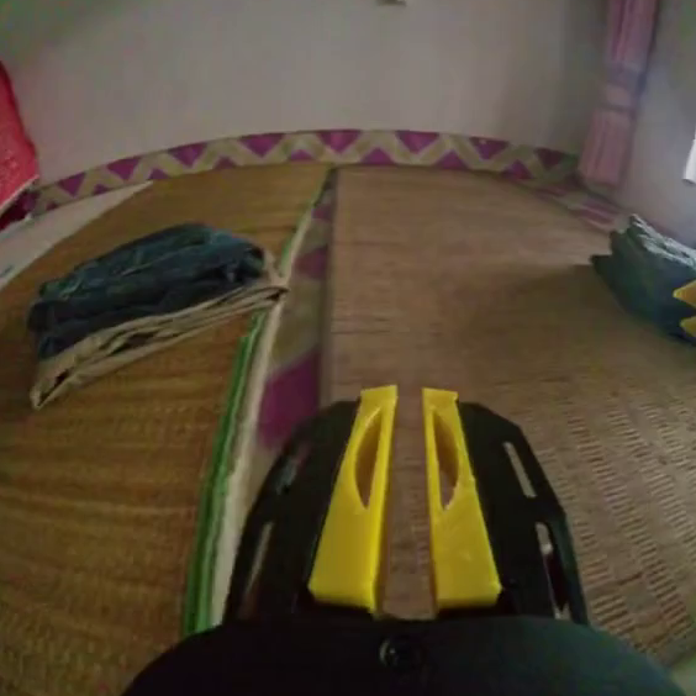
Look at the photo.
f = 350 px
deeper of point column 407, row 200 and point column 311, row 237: point column 407, row 200
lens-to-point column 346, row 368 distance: 56.7 cm
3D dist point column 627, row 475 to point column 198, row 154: 268.1 cm
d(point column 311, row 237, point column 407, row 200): 54.4 cm
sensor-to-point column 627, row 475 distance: 36.4 cm
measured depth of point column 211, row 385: 53.1 cm
